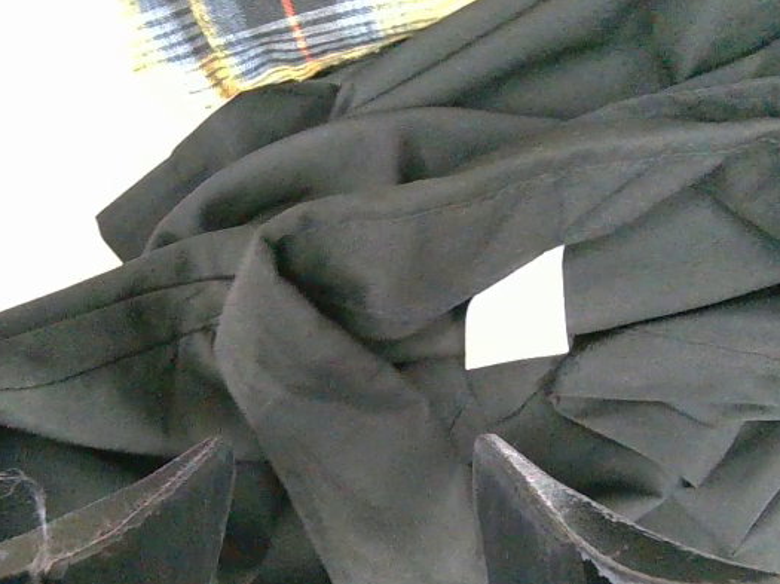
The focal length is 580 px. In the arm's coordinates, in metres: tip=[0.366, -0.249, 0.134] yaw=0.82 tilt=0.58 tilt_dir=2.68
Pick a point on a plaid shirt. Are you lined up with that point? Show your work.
Plaid shirt: pixel (231, 40)
Going straight down, the gripper lands at: (358, 435)
Gap right in the image ~ -0.051 m
Gap up in the image ~ 0.108 m
Image right, in the arm's axes = (cos(yaw), sin(yaw)) = (cos(0.82), sin(0.82)) = (0.682, 0.731)
Image up, in the arm's axes = (-sin(yaw), cos(yaw)) = (-0.731, 0.682)
Move = gap right * image right + gap up * image up = -0.051 * (0.682, 0.731) + 0.108 * (-0.731, 0.682) = (-0.114, 0.036) m
New position = tip + move = (0.366, -0.249) + (-0.114, 0.036) = (0.252, -0.213) m
Distance to move = sqrt((-0.114)**2 + 0.036**2) = 0.120 m
Lined up (within 0.02 m)? 0.120 >= 0.02, so no
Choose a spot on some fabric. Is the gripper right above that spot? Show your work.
Fabric: pixel (309, 247)
Going straight down, the gripper lands at: (358, 435)
Gap right in the image ~ -0.007 m
Gap up in the image ~ 0.051 m
Image right, in the arm's axes = (cos(yaw), sin(yaw)) = (cos(0.82), sin(0.82)) = (0.682, 0.731)
Image up, in the arm's axes = (-sin(yaw), cos(yaw)) = (-0.731, 0.682)
Move = gap right * image right + gap up * image up = -0.007 * (0.682, 0.731) + 0.051 * (-0.731, 0.682) = (-0.042, 0.030) m
New position = tip + move = (0.366, -0.249) + (-0.042, 0.030) = (0.324, -0.219) m
Distance to move = sqrt((-0.042)**2 + 0.030**2) = 0.052 m
Lined up (within 0.02 m)? 0.052 >= 0.02, so no
